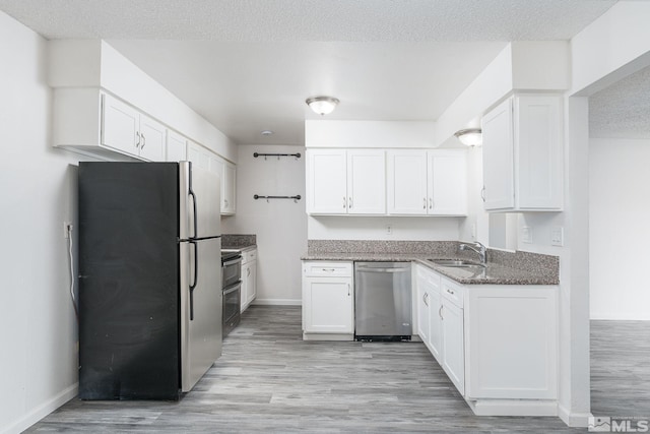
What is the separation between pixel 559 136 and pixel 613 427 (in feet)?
5.97

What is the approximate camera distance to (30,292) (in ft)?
7.79

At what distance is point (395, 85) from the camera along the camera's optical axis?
131 inches

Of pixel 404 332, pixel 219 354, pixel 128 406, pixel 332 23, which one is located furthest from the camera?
pixel 404 332

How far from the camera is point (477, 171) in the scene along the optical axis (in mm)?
4188

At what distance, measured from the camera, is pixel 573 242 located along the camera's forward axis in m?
2.42

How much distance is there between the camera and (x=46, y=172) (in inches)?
98.3

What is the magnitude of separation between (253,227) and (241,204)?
0.39 meters

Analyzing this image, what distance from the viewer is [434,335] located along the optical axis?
3340 millimetres

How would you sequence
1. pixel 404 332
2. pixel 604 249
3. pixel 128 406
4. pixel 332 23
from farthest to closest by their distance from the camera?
pixel 604 249, pixel 404 332, pixel 128 406, pixel 332 23

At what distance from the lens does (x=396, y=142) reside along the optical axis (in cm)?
446

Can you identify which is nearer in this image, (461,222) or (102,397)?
(102,397)

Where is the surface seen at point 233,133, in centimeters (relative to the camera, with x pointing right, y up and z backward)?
(-122, 111, -515)

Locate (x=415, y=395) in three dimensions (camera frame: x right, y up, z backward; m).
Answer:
(0.66, -1.29, -2.79)

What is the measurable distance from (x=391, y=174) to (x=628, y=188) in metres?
3.06

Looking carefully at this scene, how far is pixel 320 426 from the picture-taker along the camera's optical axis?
239cm

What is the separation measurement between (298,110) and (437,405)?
9.73 ft

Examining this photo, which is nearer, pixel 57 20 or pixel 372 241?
pixel 57 20

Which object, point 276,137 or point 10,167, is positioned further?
point 276,137

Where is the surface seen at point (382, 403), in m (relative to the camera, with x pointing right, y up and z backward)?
(0.40, -1.29, -2.69)

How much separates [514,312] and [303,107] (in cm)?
268

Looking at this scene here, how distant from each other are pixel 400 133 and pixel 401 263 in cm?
150

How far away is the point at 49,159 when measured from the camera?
2.53 m
